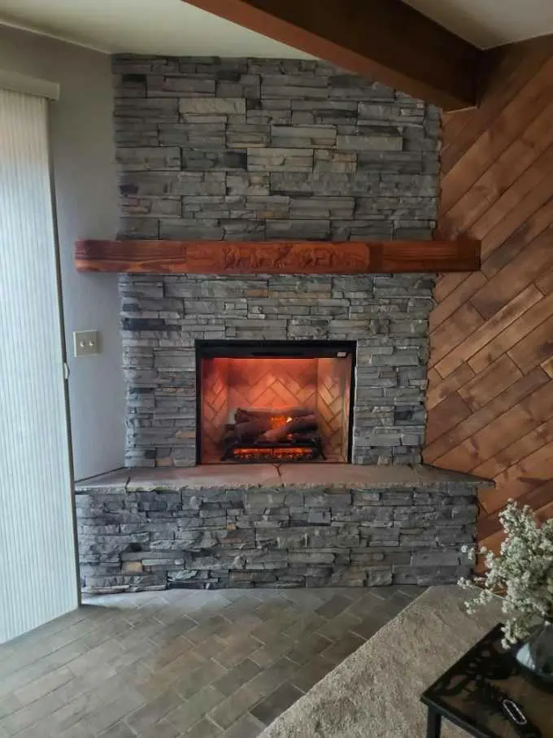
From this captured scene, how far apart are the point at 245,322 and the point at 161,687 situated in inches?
60.6

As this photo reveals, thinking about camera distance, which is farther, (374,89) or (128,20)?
(374,89)

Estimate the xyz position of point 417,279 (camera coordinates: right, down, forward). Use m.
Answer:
(0.67, -0.43, 2.74)

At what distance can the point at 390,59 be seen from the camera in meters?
2.03

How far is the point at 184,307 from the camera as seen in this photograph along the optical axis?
8.82ft

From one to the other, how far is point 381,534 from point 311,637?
1.93 ft

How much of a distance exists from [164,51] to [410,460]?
7.18 ft

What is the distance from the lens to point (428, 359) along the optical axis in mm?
2822

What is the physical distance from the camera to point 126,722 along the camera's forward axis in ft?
6.49

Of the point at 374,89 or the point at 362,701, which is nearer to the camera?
the point at 362,701

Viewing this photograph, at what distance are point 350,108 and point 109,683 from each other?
257 centimetres

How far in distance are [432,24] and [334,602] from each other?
245 centimetres

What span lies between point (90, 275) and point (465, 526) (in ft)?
6.89

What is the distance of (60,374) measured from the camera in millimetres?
2432

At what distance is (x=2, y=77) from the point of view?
207cm

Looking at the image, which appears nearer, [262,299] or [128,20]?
[128,20]

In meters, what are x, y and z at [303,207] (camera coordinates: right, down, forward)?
(0.13, -0.74, 2.65)

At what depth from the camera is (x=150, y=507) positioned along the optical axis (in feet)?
8.68

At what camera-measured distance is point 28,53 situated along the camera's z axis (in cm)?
228

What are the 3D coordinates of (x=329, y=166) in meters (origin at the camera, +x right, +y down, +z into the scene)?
(0.24, -0.92, 2.63)

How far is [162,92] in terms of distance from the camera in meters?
2.52
